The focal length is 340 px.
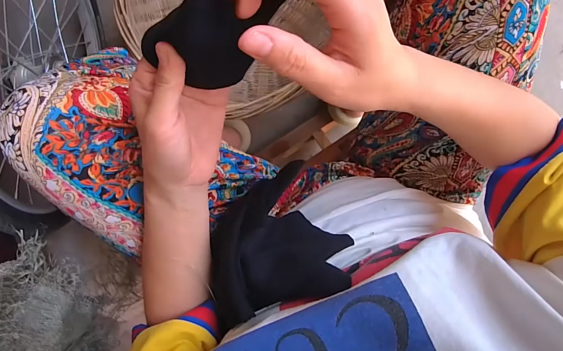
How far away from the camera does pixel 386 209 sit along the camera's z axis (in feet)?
1.101

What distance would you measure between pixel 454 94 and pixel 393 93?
5.4 centimetres

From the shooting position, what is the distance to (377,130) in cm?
37.7

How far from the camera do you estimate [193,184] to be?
25.3cm

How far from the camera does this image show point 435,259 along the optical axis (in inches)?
9.07

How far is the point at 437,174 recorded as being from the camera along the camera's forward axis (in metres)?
0.347

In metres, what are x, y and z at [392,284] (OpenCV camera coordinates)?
(0.075, 0.075, 0.216)

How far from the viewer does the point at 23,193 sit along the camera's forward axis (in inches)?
14.29

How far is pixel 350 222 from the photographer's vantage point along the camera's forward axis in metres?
0.336

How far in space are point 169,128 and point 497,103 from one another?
0.778 ft

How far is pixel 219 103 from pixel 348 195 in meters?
0.176

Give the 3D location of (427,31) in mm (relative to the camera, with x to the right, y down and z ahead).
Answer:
(138, -132, 280)

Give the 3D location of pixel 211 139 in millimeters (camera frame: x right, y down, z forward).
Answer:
(-52, -26, 249)

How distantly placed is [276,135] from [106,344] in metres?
0.522

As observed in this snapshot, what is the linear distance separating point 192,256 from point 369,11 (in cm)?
23.6

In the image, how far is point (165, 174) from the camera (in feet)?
0.729

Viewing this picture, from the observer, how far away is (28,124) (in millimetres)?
221
